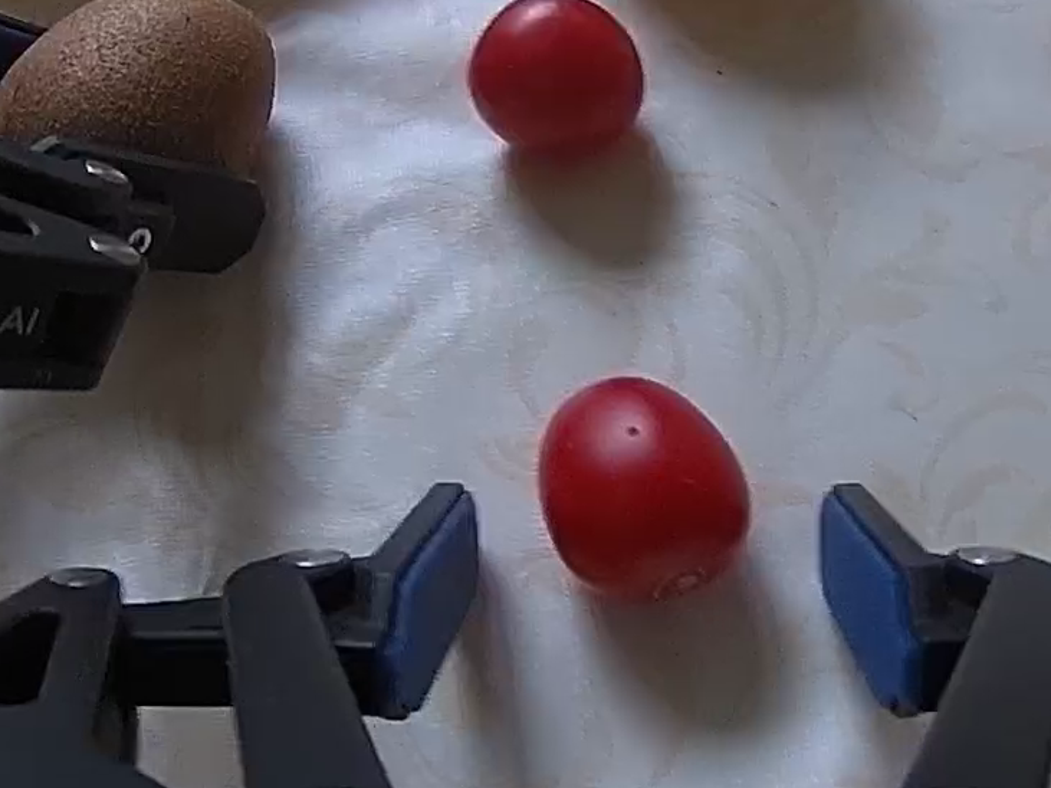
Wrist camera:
Question: Could you tell me the width of the tomato near (639, 483)? Report lengths in millimetres.
Answer: 26 millimeters

Question: Given the kiwi near (167, 68) and the tomato near (639, 483), return the one closer to the camera.
Answer: the tomato

